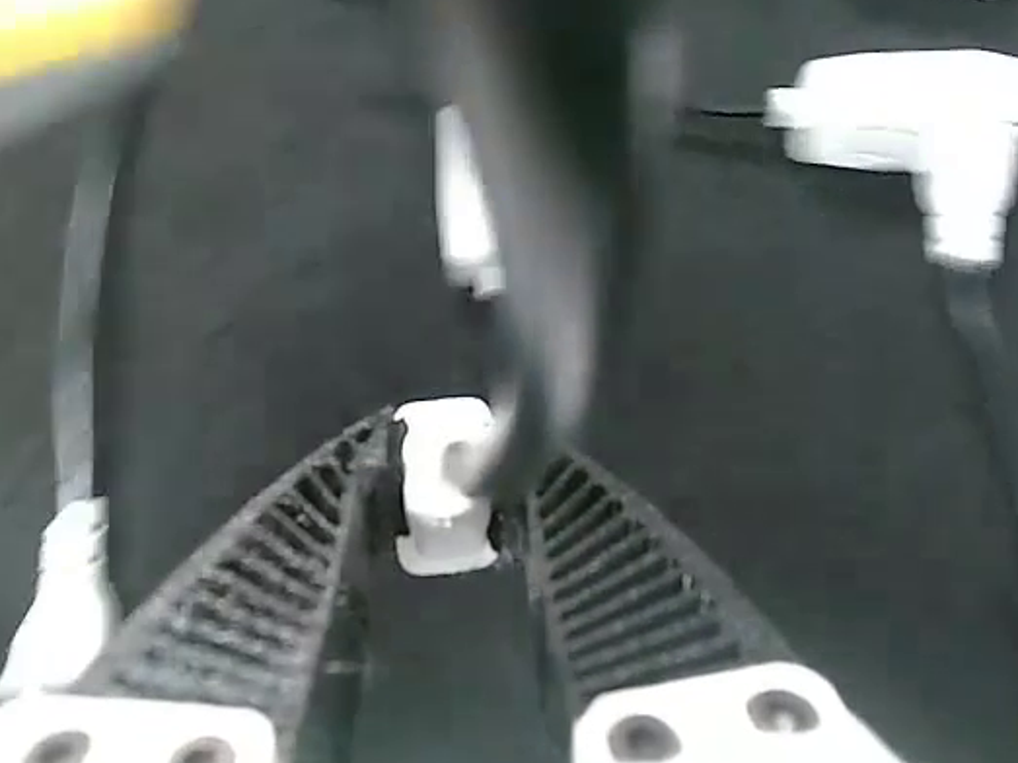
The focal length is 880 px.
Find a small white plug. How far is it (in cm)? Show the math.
Pixel: (446, 544)
Opposite edges: (440, 400), (447, 573)
Size in pixels = sqrt((447 - 440)**2 + (573 - 400)**2) = 173 px
Real size ~ 2.5 cm
Depth = focal length * real size / size in pixels = 880 * 2.5 / 173 = 12.7 cm
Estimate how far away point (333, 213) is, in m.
0.250
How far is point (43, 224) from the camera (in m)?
0.251
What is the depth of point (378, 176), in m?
0.253
